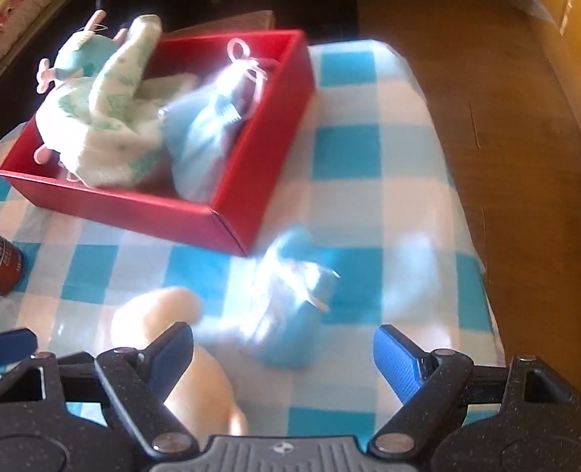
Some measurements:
Prompt: Which of the point at x=212, y=139 or the point at x=440, y=363 is the shorter distance from the camera?
Response: The point at x=440, y=363.

Prompt: Which is the far one, the point at x=387, y=365 or the point at x=106, y=377?
Response: The point at x=387, y=365.

Prompt: Report the depth value at the point at x=54, y=307. A rough figure will do.
Response: 0.30 meters.

Prompt: Taking 0.54 meters as the threshold, is the point at x=356, y=188 beyond it from the camera?
Response: No.

Prompt: How far away from the viewer does the point at x=577, y=340 sit? A rough figure will do.
Response: 0.42 meters.

Prompt: What's the spatial distance between the point at x=387, y=365 and the point at x=54, y=307? A rough figure will do.
Response: 0.31 meters.

